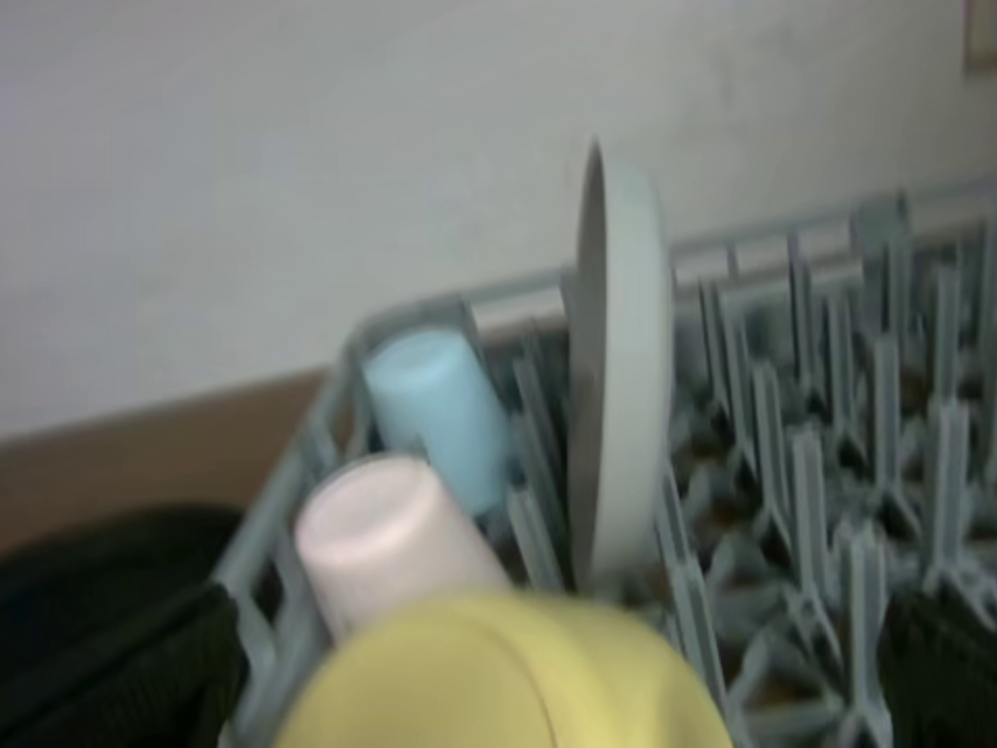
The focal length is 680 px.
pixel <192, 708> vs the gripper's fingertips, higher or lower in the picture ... lower
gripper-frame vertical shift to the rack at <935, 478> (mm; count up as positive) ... -75
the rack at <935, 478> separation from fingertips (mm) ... 222
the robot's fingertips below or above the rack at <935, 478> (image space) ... below
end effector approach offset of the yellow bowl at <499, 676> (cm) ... 3.3
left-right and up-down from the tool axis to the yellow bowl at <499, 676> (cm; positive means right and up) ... -1.2, -5.0
